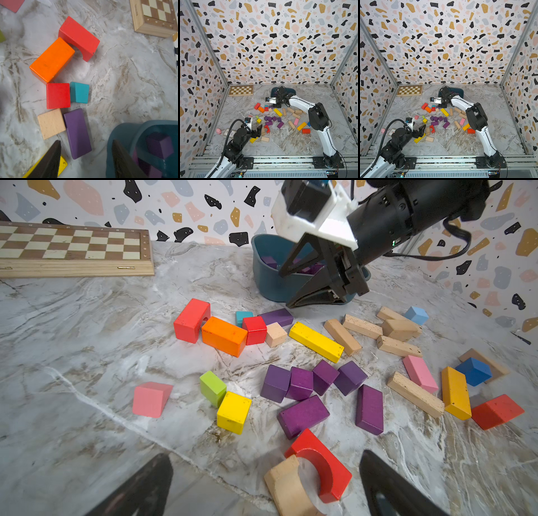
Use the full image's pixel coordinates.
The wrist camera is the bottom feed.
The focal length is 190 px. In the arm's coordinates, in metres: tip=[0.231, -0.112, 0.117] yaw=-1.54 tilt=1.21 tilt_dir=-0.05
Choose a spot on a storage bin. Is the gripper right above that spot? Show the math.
Storage bin: pixel (267, 279)
Spot straight below the gripper: (242, 496)
Error right in the image ≈ 0.017 m
Error up in the image ≈ 0.301 m
Image right, in the arm's axes = (cos(yaw), sin(yaw)) = (cos(-1.54), sin(-1.54)) = (0.031, -1.000)
Image up, in the arm's axes = (-sin(yaw), cos(yaw)) = (1.000, 0.031)
Move = error right × image right + error up × image up = 0.017 × (0.031, -1.000) + 0.301 × (1.000, 0.031) = (0.302, -0.008) m
Target = tip + move = (0.231, -0.112) + (0.302, -0.008) = (0.533, -0.120) m
Length of the move = √(0.302² + (-0.008)²) = 0.302 m
Lined up (within 0.02 m)? 0.302 ≥ 0.02, so no
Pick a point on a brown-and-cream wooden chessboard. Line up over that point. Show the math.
Brown-and-cream wooden chessboard: pixel (72, 247)
Spot straight below the gripper: (242, 496)
Error right in the image ≈ -0.311 m
Error up in the image ≈ 0.309 m
Image right, in the arm's axes = (cos(yaw), sin(yaw)) = (cos(-1.54), sin(-1.54)) = (0.031, -1.000)
Image up, in the arm's axes = (-sin(yaw), cos(yaw)) = (1.000, 0.031)
Move = error right × image right + error up × image up = -0.311 × (0.031, -1.000) + 0.309 × (1.000, 0.031) = (0.299, 0.321) m
Target = tip + move = (0.231, -0.112) + (0.299, 0.321) = (0.530, 0.209) m
Length of the move = √(0.299² + 0.321²) = 0.439 m
Lined up before the move (within 0.02 m)? 0.439 ≥ 0.02, so no
